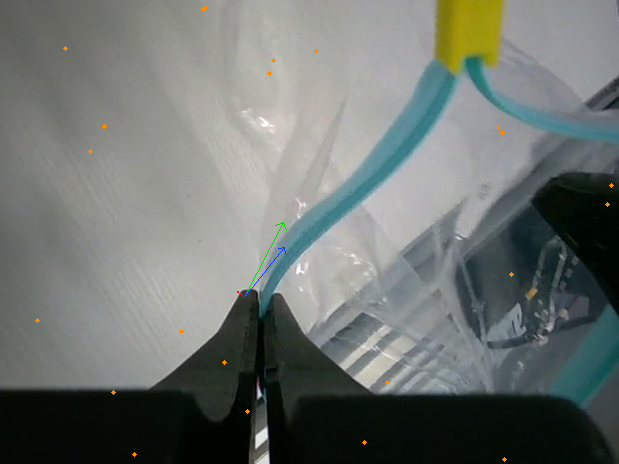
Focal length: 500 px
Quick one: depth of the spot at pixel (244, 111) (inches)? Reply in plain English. Somewhere near 12.3 inches.
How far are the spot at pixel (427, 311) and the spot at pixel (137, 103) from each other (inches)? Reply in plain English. Estimated: 11.3 inches.
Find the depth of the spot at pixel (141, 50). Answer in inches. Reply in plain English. 10.7 inches.
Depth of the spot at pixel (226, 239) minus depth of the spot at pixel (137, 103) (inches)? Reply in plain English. It's 1.7 inches farther away.
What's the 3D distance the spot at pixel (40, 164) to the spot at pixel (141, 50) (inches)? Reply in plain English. approx 3.3 inches
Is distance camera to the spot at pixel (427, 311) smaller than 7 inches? No
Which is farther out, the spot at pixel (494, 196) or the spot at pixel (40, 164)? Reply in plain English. Probably the spot at pixel (494, 196).
